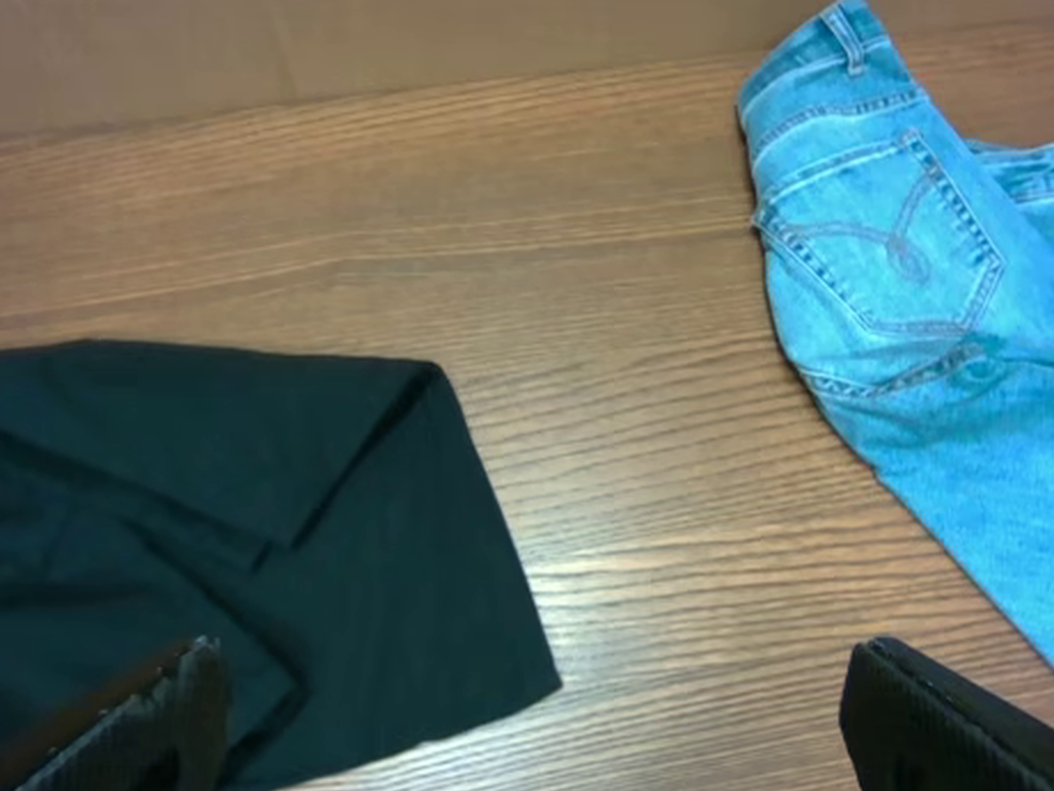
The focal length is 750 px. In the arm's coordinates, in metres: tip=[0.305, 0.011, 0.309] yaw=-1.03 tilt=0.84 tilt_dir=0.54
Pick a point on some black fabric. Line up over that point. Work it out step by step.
Black fabric: pixel (90, 500)
Spot straight below the gripper: (531, 718)
Offset right in the picture ≈ -0.261 m
Offset up in the picture ≈ 0.115 m
Picture right, in the arm's axes = (cos(yaw), sin(yaw)) = (cos(-1.03), sin(-1.03)) = (0.515, -0.857)
Picture up, in the arm's axes = (-sin(yaw), cos(yaw)) = (0.857, 0.515)
Move = offset right · picture right + offset up · picture up = -0.261 · (0.515, -0.857) + 0.115 · (0.857, 0.515) = (-0.036, 0.283) m
New position = tip + move = (0.305, 0.011) + (-0.036, 0.283) = (0.269, 0.294) m
Distance to move = √((-0.036)² + 0.283²) = 0.285 m
Already lined up (within 0.02 m)? 0.285 ≥ 0.02, so no
